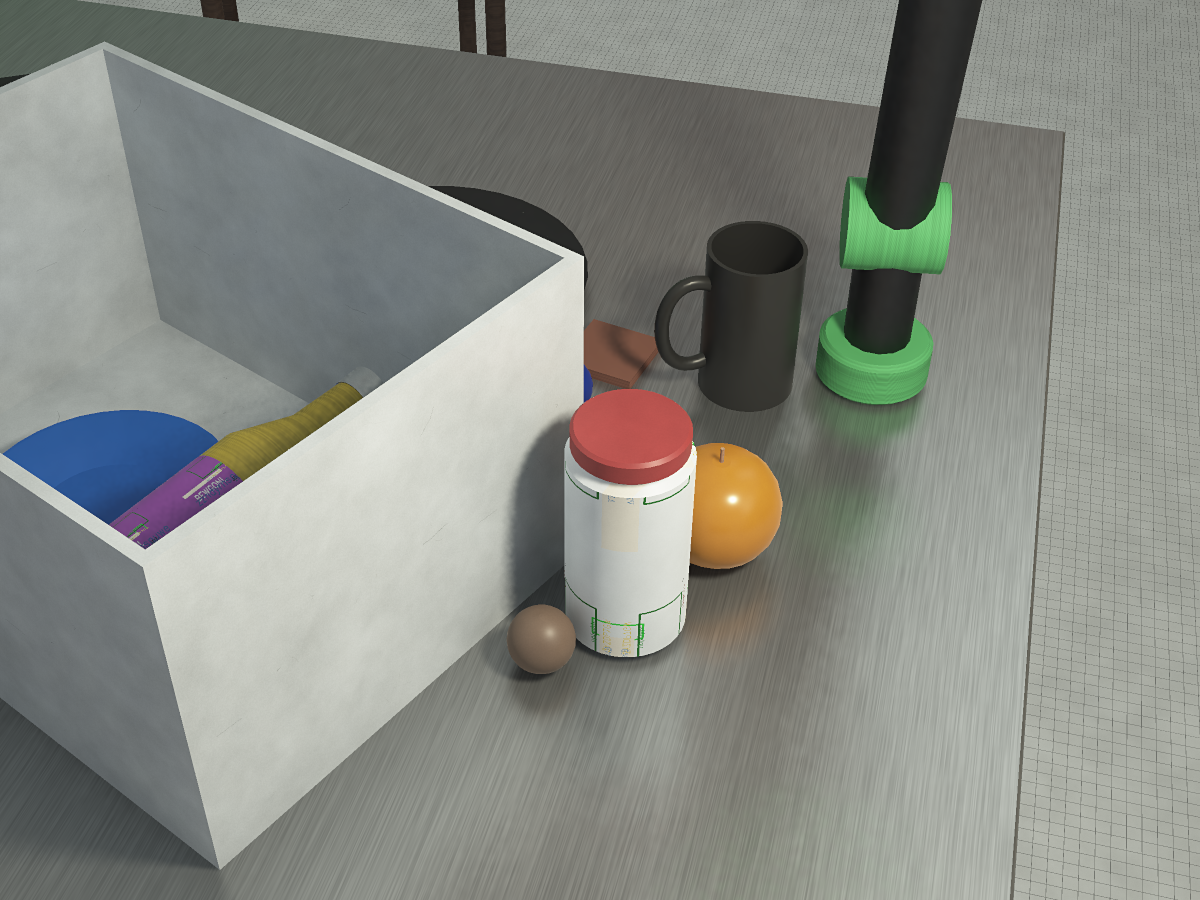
**How far is the mug @ column 743, row 315 from me, looking through this camera (cm)? Roughly is fine.**
Approximately 103 cm.

**Tell me the distance between the tile @ column 617, row 353 and the surface at column 558, row 894. Report lengths in cm. Roughly is fine.**
Approximately 44 cm.

**Has the tile @ column 617, row 353 got more than 200 cm of space between it and the camera? Return a boolean.**
False

